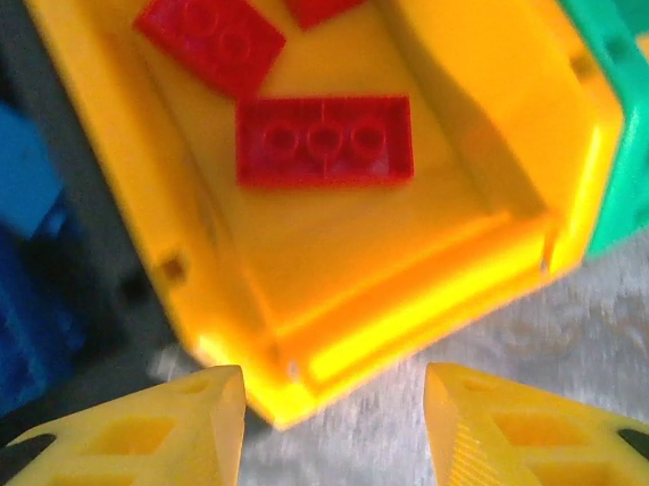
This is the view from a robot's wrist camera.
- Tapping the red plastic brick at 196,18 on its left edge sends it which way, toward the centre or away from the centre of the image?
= toward the centre
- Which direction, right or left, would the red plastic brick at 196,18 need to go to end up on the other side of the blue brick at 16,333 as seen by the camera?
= left
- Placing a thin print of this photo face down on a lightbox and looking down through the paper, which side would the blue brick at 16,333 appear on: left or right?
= right
